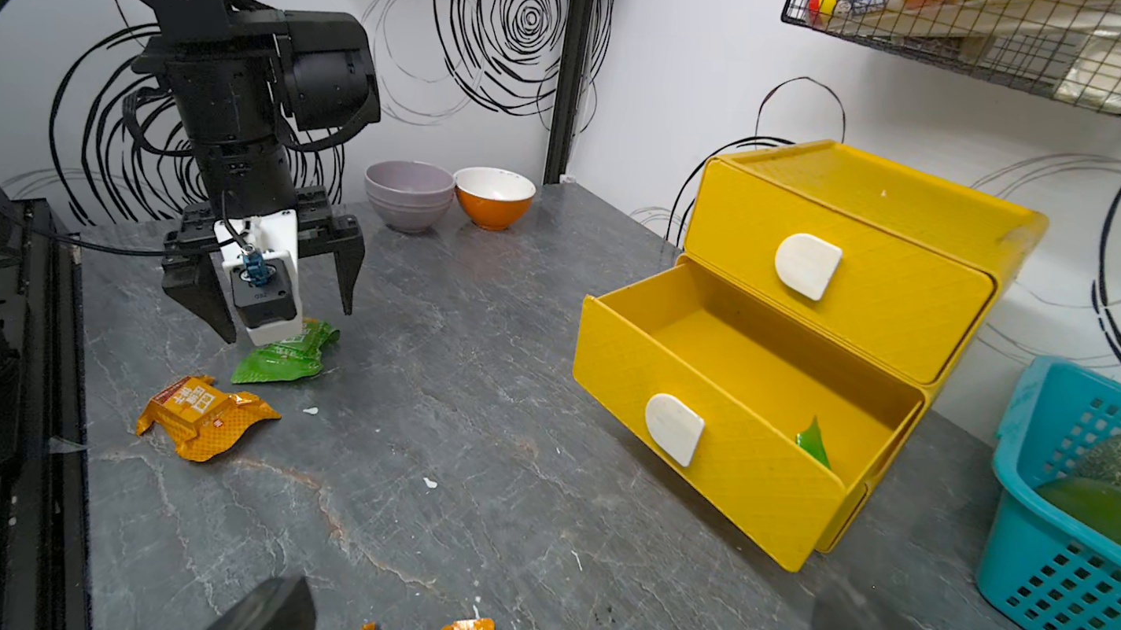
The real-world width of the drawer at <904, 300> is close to 69 mm.
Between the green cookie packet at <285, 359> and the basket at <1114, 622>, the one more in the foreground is the basket.
